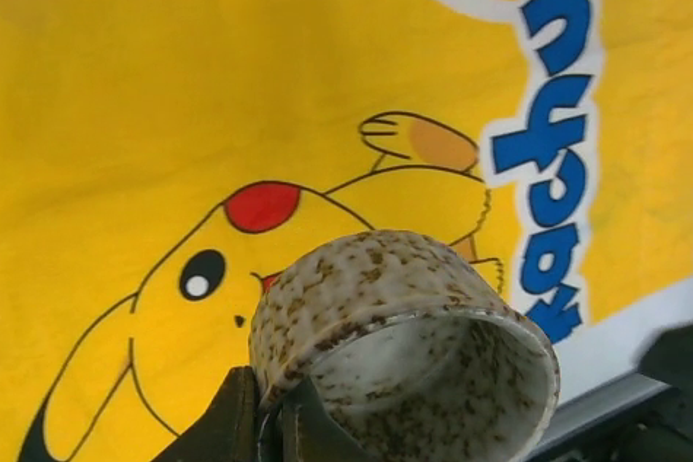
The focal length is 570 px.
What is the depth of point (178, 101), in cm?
25.0
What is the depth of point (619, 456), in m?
0.457
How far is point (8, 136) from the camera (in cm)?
23.2
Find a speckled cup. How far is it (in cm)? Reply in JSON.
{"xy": [441, 378], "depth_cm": 16.3}
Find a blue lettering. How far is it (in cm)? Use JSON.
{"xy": [565, 2], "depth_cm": 29.6}
